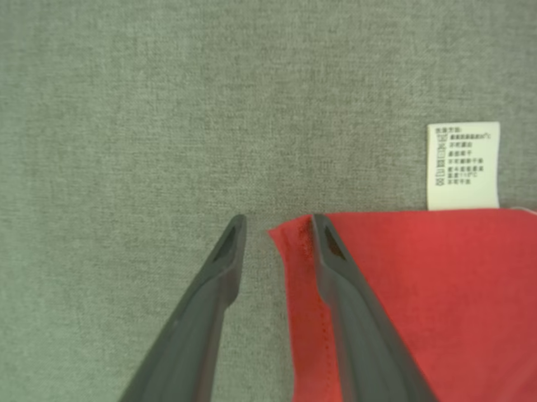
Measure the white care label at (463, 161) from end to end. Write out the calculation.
Real span ≈ 2.9 cm
Opposite edges: (463, 123), (463, 208)
Span in the image = 208 − 123 = 85 px
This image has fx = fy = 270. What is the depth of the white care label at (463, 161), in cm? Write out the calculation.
Depth = focal length × real span / span in the image = 270 × 2.9 / 85 = 9.2 cm
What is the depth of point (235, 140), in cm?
9.5
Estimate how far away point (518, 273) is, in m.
0.101
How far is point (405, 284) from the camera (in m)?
0.102
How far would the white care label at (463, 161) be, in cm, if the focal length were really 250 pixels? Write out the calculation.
Depth = focal length × real span / span in the image = 250 × 2.9 / 85 = 8.5 cm
